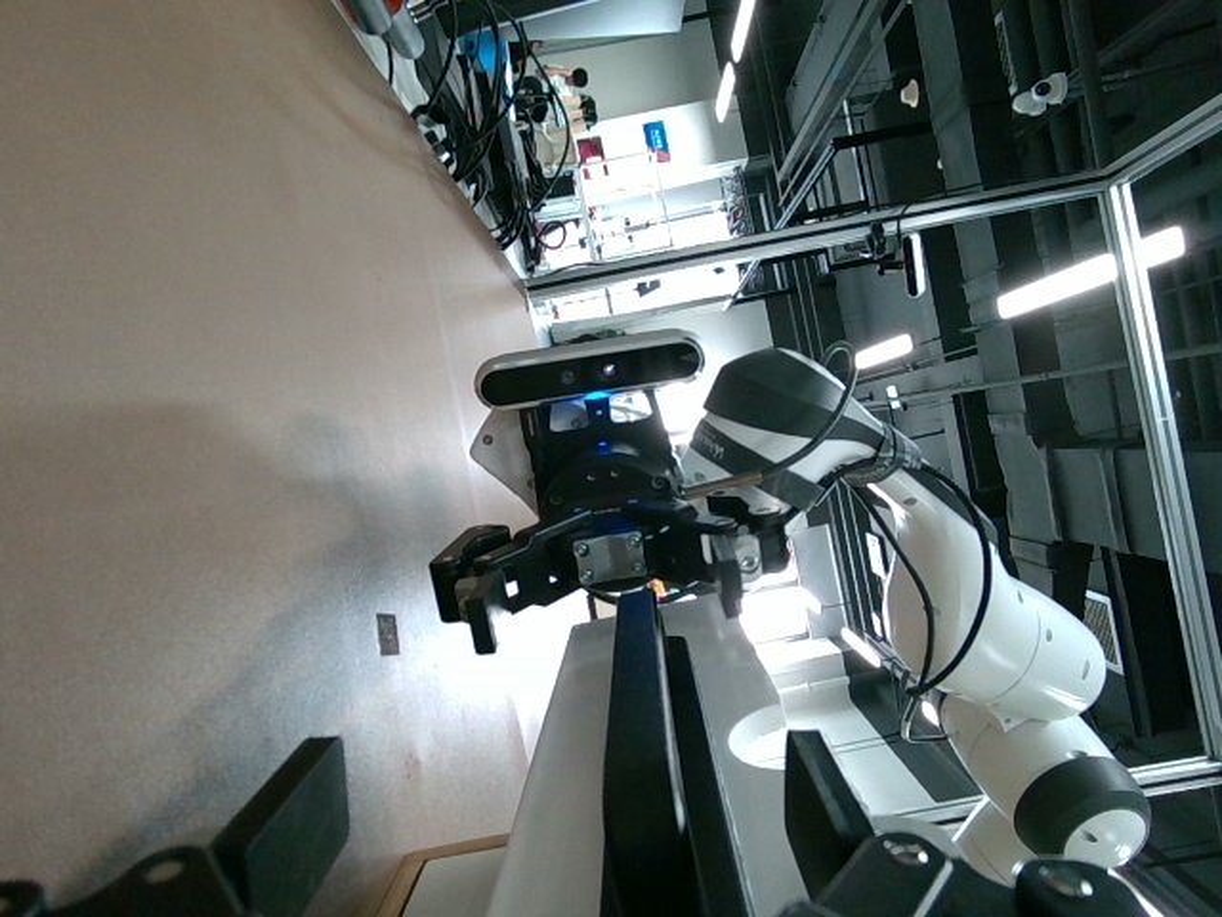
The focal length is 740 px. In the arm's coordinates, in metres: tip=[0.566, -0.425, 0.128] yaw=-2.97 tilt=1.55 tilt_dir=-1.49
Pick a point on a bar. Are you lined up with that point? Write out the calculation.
Bar: pixel (642, 765)
Going straight down, the gripper lands at: (570, 746)
Error right in the image: about 0.001 m
Error up in the image: about -0.011 m
Image right, in the arm's axes = (cos(yaw), sin(yaw)) = (cos(-2.97), sin(-2.97)) = (-0.985, -0.171)
Image up, in the arm's axes = (-sin(yaw), cos(yaw)) = (0.171, -0.985)
Move = error right * image right + error up * image up = 0.001 * (-0.985, -0.171) + (-0.011) * (0.171, -0.985) = (-0.003, 0.011) m
Target = tip + move = (0.566, -0.425) + (-0.003, 0.011) = (0.563, -0.414) m
Distance to move = sqrt((-0.003)^2 + 0.011^2) = 0.011 m
Lined up (within 0.02 m)? 0.011 < 0.02, so yes
